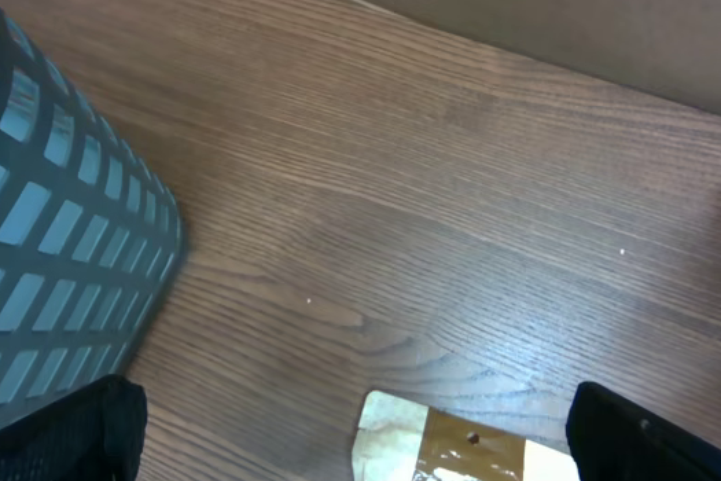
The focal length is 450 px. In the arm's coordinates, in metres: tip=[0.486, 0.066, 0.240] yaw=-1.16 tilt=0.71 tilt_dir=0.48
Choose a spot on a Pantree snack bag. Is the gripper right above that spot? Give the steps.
Pantree snack bag: pixel (425, 450)
Going straight down, the gripper lands at: (367, 370)
Offset right in the image ≈ 0.038 m
Offset up in the image ≈ -0.049 m
Image right, in the arm's axes = (cos(yaw), sin(yaw)) = (cos(-1.16), sin(-1.16)) = (0.399, -0.917)
Image up, in the arm's axes = (-sin(yaw), cos(yaw)) = (0.917, 0.399)
Move = offset right × image right + offset up × image up = 0.038 × (0.399, -0.917) + (-0.049) × (0.917, 0.399) = (-0.030, -0.054) m
New position = tip + move = (0.486, 0.066) + (-0.030, -0.054) = (0.456, 0.012) m
Distance to move = √((-0.030)² + (-0.054)²) = 0.062 m
Lined up (within 0.02 m)? 0.062 ≥ 0.02, so no
